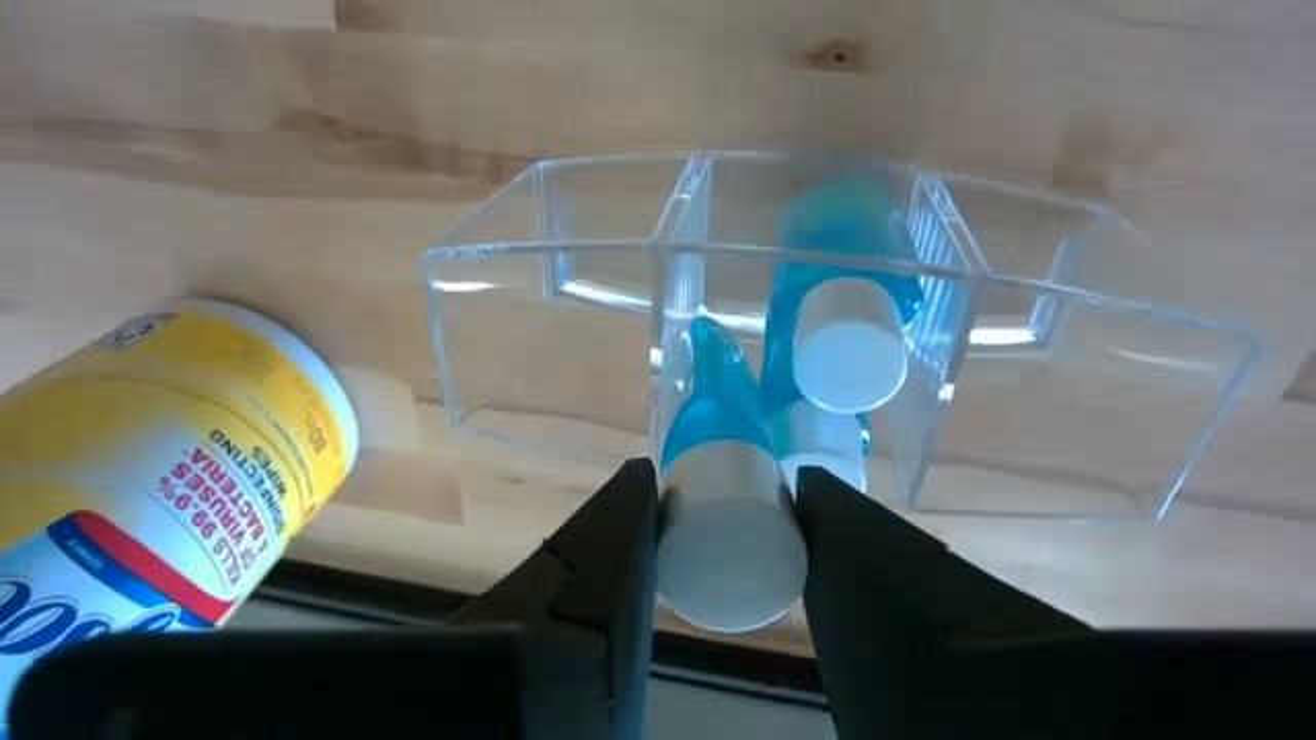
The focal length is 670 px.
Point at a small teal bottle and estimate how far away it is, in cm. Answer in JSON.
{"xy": [733, 558], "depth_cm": 9.2}
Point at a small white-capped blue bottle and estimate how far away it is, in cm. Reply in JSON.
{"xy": [844, 309], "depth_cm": 16.4}
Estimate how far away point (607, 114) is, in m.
0.205
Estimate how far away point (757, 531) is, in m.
0.091
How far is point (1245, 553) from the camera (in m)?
0.254
